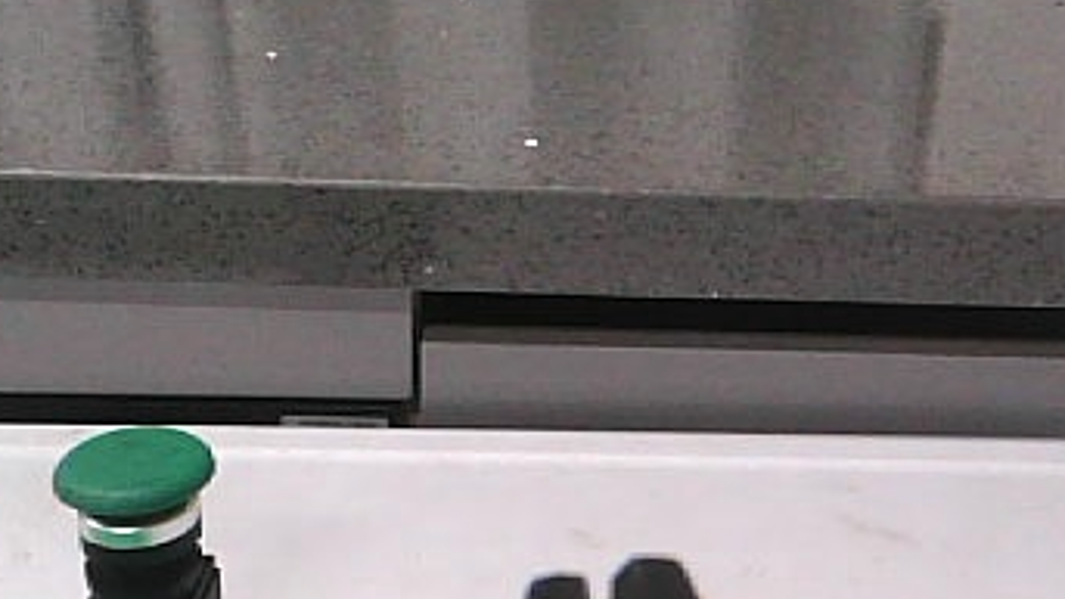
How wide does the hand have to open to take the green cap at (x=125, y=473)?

approximately 3.8 cm

